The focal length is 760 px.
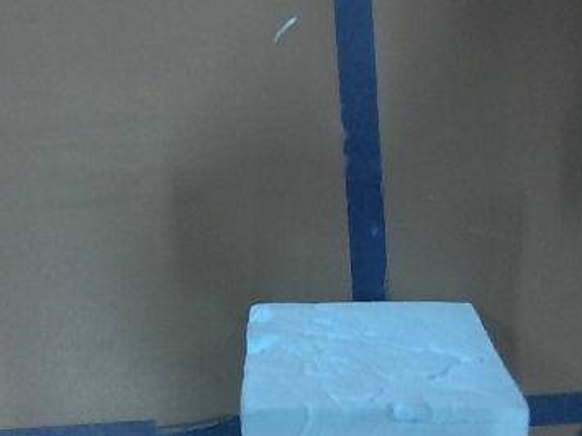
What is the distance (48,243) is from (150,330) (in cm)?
3.7

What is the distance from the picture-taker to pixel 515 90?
7.75 inches

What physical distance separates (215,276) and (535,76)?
3.95 inches

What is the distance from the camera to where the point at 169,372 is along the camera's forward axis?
8.62 inches

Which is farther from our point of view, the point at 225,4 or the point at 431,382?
the point at 225,4

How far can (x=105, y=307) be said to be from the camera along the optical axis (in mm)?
214

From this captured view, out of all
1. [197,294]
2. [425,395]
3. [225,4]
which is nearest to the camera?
[425,395]

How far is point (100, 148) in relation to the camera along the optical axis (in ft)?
0.662

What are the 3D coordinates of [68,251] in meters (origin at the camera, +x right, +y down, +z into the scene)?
(-0.061, 0.009, 0.209)

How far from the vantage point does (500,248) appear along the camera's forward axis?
0.208 meters

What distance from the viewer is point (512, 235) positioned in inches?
8.16

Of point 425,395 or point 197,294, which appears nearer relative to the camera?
point 425,395

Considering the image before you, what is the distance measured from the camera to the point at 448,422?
15.7 cm

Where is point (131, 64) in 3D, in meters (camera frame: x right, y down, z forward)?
(-0.041, -0.040, 0.196)

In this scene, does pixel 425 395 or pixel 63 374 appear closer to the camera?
pixel 425 395

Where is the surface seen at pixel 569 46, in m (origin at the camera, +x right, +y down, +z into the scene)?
(0.071, -0.044, 0.194)

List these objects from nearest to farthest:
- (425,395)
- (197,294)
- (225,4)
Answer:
(425,395)
(225,4)
(197,294)

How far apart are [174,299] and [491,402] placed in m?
0.093

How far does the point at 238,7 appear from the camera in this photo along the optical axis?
0.192 meters

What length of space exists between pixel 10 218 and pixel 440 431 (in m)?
0.126

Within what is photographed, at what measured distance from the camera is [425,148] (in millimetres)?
201

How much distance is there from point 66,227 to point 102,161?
21 mm

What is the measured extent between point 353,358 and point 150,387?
2.82 inches
